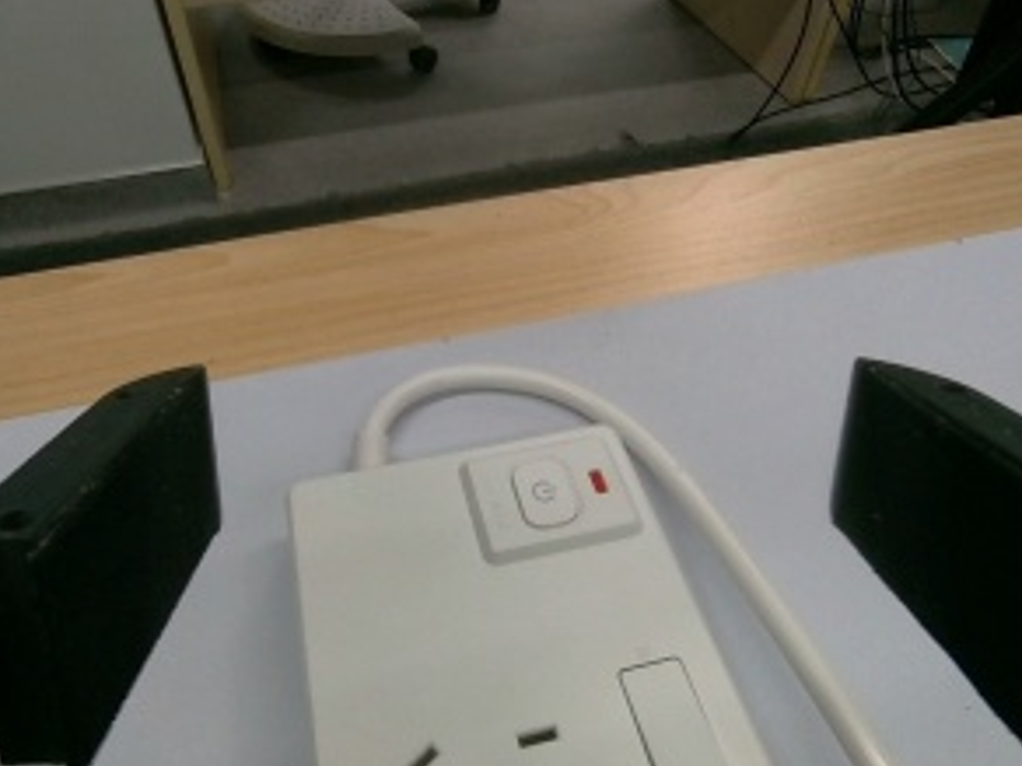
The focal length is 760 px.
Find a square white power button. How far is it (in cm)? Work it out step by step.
Location: (540, 477)
Edge pixels: (536, 463), (556, 523)
Span in pixels = sqrt((556 - 536)^2 + (523 - 463)^2) = 63 px
Real span ≈ 1.6 cm
Depth = focal length * real span / span in pixels = 760 * 1.6 / 63 = 19.3 cm
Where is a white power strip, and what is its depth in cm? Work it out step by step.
Location: (512, 655)
Edge pixels: (307, 642), (690, 599)
Span in pixels = sqrt((690 - 307)^2 + (642 - 599)^2) = 385 px
Real span ≈ 8.4 cm
Depth = focal length * real span / span in pixels = 760 * 8.4 / 385 = 16.6 cm
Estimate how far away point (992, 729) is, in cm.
17.2
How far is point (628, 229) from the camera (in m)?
0.326
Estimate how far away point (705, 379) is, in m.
0.243
